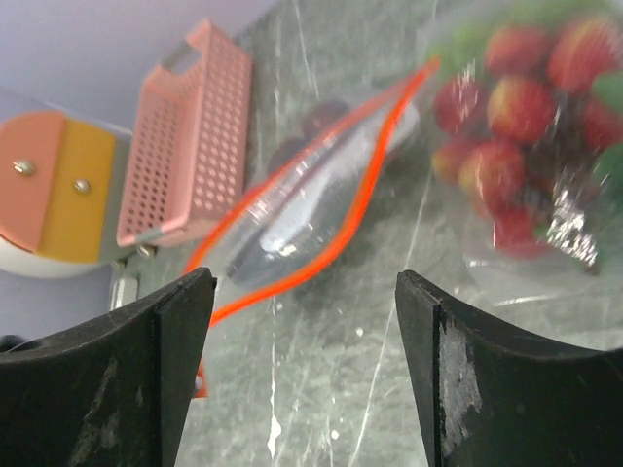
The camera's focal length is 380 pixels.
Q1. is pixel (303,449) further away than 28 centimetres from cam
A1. Yes

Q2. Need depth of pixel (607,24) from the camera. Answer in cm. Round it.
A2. It's 19 centimetres away.

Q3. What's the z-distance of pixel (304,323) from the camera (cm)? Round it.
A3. The depth is 40 centimetres.

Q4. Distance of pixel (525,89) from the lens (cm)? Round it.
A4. Looks like 22 centimetres.

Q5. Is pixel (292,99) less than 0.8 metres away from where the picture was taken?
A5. Yes

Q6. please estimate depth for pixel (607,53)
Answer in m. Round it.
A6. Maybe 0.19 metres.

